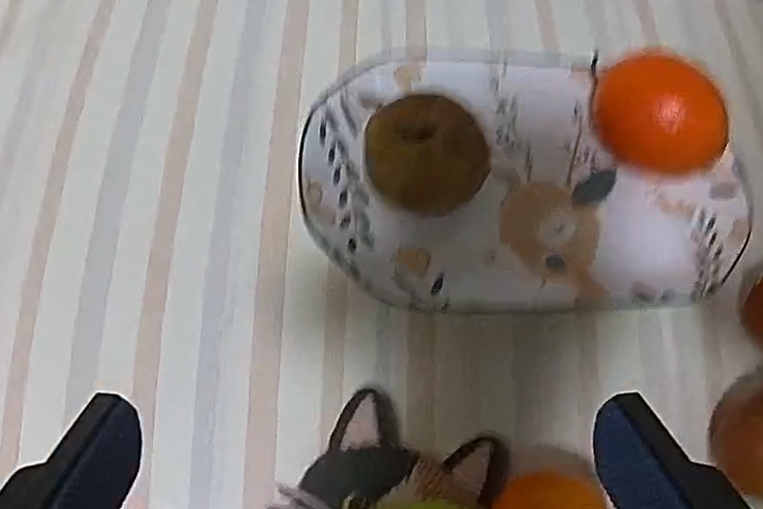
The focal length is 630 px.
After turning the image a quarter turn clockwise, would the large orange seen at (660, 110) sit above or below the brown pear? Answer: below
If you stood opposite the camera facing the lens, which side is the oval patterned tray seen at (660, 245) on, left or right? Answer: left
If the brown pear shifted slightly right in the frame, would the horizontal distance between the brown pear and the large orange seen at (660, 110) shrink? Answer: yes
